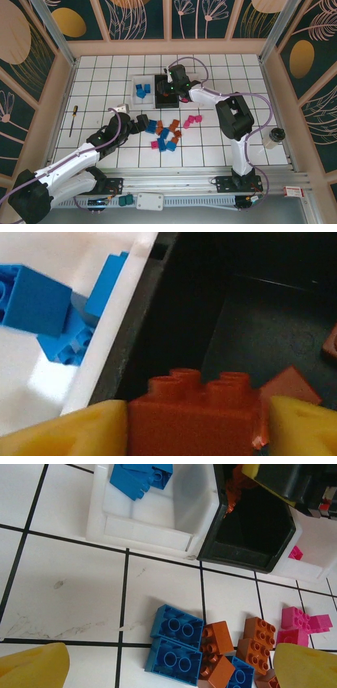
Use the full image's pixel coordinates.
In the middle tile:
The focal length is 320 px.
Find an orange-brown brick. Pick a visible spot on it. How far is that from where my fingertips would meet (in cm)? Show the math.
Where the fingertips would meet: at (195, 415), depth ≈ 9.3 cm
Orange-brown brick: at (193, 420), depth ≈ 7.9 cm
Forward = object depth − fingertip depth = 7.9 − 9.3 = -1.4 cm
Right of the fingertips ≈ -0.1 cm
Down from the fingertips ≈ -0.4 cm
Straight-line distance = √(forward² + right² + down²) = √((-1.4)² + (-0.1)² + (-0.4)²) = 1.5 cm
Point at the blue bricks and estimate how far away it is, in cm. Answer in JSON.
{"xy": [14, 299], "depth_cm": 15.7}
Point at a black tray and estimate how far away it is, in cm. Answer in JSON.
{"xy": [293, 242], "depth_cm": 13.1}
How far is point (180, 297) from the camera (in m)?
0.14
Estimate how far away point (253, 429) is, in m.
0.08
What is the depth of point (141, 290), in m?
0.12
